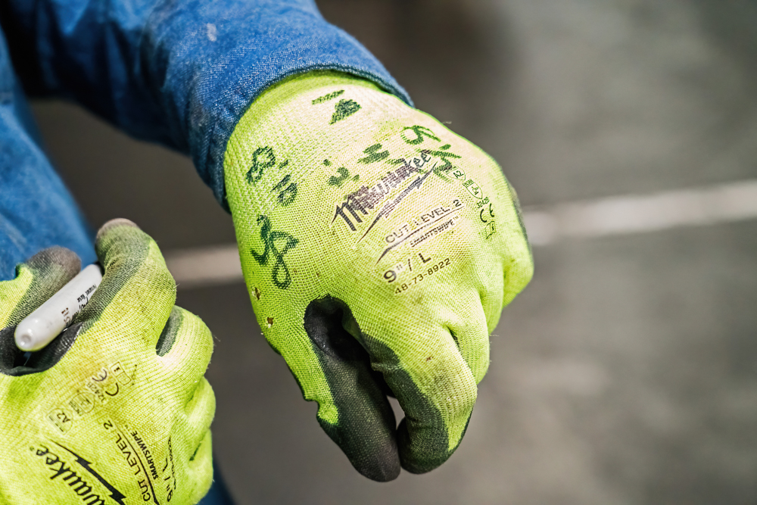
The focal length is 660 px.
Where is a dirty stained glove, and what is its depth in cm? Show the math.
Pixel: (372, 263)
Opposite edges: (318, 72), (436, 466)
Size in pixels = sqrt((436 - 318)**2 + (466 - 72)**2) = 411 px
Actual size ~ 18.6 cm
Depth = focal length * actual size / size in pixels = 660 * 18.6 / 411 = 29.9 cm
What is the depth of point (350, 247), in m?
0.28
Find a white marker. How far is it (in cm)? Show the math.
Pixel: (57, 310)
Opposite edges: (19, 348), (99, 270)
Size in pixels = sqrt((99 - 19)**2 + (348 - 270)**2) = 112 px
Actual size ~ 4.5 cm
Depth = focal length * actual size / size in pixels = 660 * 4.5 / 112 = 26.5 cm
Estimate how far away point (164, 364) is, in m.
0.28
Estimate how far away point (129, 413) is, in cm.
26.6
